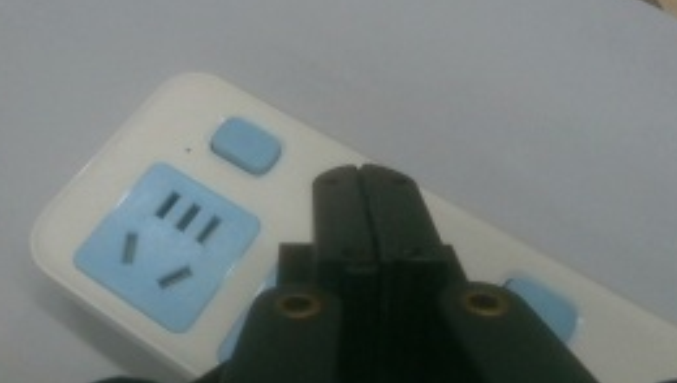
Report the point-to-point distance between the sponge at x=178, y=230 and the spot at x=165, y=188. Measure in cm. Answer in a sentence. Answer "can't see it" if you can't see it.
can't see it
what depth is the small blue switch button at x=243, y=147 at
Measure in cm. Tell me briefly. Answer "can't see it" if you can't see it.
Around 15.0 cm.
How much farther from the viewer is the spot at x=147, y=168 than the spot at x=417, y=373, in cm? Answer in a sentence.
That's about 6.4 cm.
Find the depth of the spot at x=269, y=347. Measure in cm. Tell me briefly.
6.5 cm from the camera.
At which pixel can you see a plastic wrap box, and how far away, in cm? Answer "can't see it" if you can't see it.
can't see it
